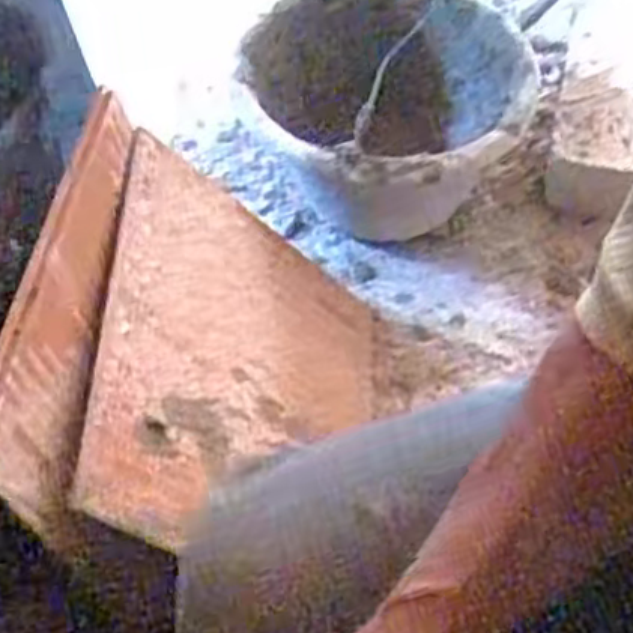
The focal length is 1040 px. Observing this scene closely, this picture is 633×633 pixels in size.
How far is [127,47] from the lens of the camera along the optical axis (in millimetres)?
1526

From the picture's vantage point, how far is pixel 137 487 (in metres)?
0.637

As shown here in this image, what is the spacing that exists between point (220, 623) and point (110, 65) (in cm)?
108.0

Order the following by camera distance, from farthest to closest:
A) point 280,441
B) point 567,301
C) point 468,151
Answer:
1. point 567,301
2. point 468,151
3. point 280,441

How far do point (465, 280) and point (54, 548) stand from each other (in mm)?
506

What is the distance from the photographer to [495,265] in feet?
3.223

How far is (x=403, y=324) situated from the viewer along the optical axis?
0.946m

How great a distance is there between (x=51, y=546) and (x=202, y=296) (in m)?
0.227

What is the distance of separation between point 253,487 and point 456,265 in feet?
1.193

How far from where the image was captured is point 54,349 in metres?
0.628

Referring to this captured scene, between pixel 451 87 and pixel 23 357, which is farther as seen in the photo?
pixel 451 87

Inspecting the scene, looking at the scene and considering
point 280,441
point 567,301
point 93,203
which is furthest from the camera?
point 567,301

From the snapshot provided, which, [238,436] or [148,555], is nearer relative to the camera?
[148,555]

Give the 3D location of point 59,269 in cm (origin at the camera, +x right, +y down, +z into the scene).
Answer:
(-15.7, -2.9, 63.9)

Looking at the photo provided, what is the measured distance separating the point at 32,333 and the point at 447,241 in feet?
1.632

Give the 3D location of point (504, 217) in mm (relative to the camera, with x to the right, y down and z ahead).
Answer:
(183, -96, 1003)

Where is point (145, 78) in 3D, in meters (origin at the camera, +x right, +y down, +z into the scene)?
(-0.265, -0.366, 1.584)

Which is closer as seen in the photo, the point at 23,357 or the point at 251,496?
the point at 23,357

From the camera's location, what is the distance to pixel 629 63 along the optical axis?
1.009 m

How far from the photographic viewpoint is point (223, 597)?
647 millimetres

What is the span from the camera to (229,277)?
787mm

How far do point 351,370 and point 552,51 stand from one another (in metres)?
0.455

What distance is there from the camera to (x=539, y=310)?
947mm
